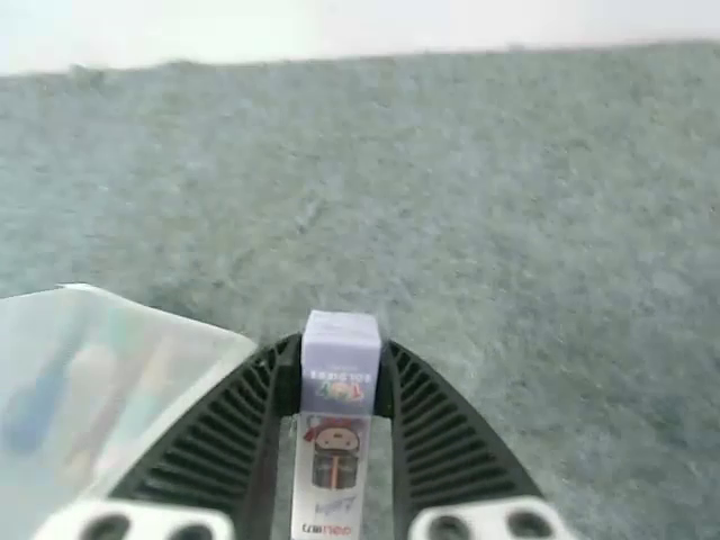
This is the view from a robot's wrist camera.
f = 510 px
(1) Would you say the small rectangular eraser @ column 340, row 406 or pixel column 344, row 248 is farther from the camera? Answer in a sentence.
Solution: Comparing how far the small rectangular eraser @ column 340, row 406 and pixel column 344, row 248 are from the camera, the farther is pixel column 344, row 248.
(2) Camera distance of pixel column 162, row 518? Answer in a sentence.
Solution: The camera is separated from pixel column 162, row 518 by 7.5 cm.
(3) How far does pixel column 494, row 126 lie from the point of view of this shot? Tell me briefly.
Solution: The scene depth at pixel column 494, row 126 is 38.4 cm.
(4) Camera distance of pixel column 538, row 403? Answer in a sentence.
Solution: Pixel column 538, row 403 has a depth from the camera of 27.6 cm.
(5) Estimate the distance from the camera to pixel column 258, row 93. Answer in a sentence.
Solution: The camera is separated from pixel column 258, row 93 by 45.9 cm.
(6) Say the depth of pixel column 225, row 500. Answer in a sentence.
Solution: Seen from the camera, pixel column 225, row 500 lies at a depth of 8.1 cm.
